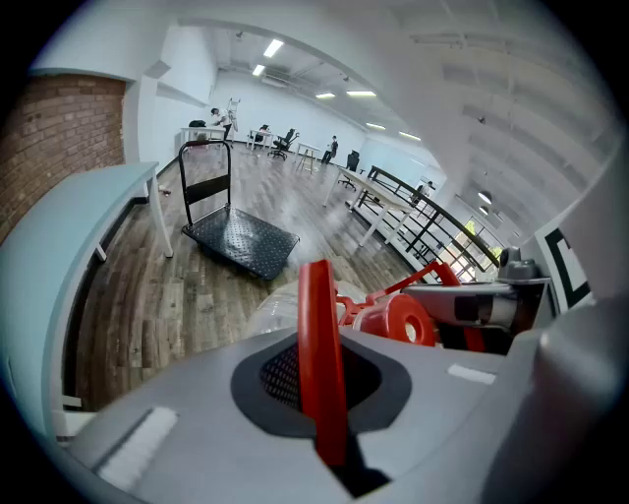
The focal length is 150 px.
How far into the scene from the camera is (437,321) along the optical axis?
0.10 m

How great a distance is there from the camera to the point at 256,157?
150.23 inches

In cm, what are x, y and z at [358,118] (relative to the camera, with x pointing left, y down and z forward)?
(-215.8, -640.4, 552.4)

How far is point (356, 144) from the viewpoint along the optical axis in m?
6.42

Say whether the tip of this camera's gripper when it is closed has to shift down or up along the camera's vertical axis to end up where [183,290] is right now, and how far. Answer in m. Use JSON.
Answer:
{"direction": "down", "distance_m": 0.214}

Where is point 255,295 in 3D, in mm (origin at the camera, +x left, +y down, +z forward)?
(419, 317, 1004)

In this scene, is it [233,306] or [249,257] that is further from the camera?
[249,257]

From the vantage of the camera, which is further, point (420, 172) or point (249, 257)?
point (420, 172)

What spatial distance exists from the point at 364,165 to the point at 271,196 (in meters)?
6.42

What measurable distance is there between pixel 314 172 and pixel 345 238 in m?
3.50

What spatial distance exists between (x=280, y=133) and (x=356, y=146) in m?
3.83

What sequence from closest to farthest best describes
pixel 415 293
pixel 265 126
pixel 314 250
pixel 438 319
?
pixel 438 319 < pixel 415 293 < pixel 314 250 < pixel 265 126

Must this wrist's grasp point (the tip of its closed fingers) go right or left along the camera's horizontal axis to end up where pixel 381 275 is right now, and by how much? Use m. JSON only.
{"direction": "right", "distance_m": 0.840}

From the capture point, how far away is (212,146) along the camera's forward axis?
373.2cm

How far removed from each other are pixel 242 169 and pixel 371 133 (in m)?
6.61

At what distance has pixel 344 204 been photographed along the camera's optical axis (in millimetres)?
3123

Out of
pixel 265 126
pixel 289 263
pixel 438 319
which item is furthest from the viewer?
pixel 265 126

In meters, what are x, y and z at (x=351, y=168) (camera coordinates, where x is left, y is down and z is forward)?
(-1.140, -2.490, 4.025)

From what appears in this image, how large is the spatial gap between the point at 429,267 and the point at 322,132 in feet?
25.39

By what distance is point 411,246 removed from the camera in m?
2.47

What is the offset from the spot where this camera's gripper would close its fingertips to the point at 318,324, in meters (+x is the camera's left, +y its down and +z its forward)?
(0.005, -0.018, -0.041)

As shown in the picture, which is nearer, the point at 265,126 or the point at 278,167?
the point at 278,167

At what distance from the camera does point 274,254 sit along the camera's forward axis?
1.14 m

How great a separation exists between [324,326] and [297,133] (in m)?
5.84

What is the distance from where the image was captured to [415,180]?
204.32 inches

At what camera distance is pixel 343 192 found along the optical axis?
12.659ft

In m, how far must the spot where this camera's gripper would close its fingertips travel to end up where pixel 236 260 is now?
1.02
